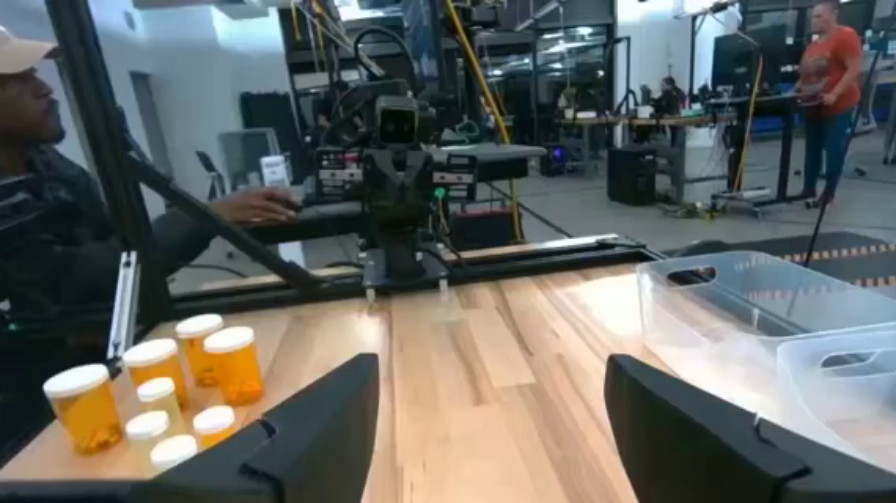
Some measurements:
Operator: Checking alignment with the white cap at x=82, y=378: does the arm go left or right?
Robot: Left.
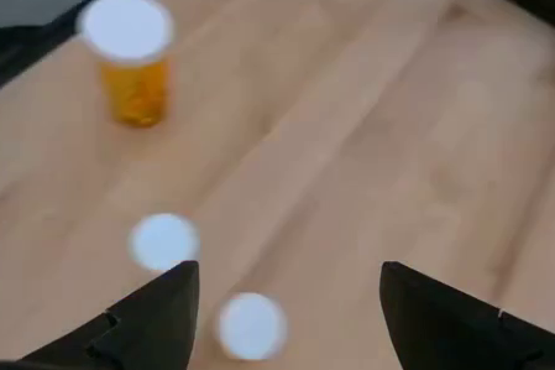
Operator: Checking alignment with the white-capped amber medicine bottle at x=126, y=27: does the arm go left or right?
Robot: Left.
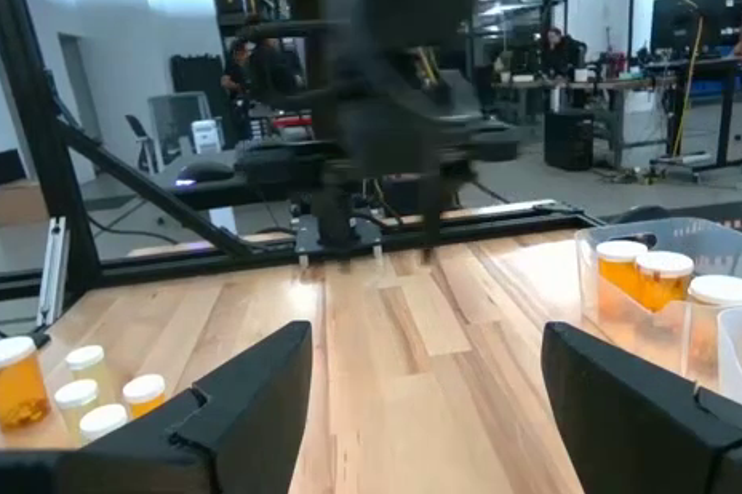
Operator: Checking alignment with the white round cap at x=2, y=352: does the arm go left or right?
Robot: Left.
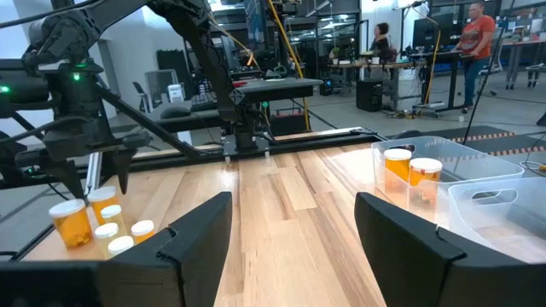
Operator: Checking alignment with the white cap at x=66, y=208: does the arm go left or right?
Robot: Left.
